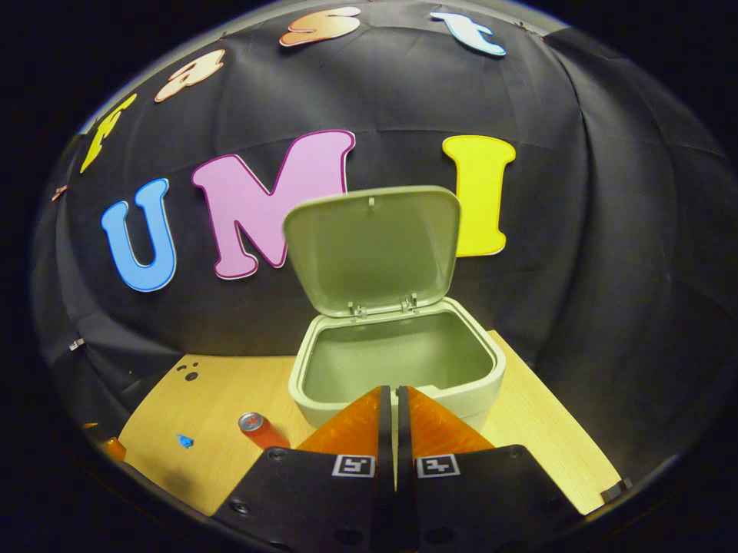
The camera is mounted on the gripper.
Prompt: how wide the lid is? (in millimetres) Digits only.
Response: 202

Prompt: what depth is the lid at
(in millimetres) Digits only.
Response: 283

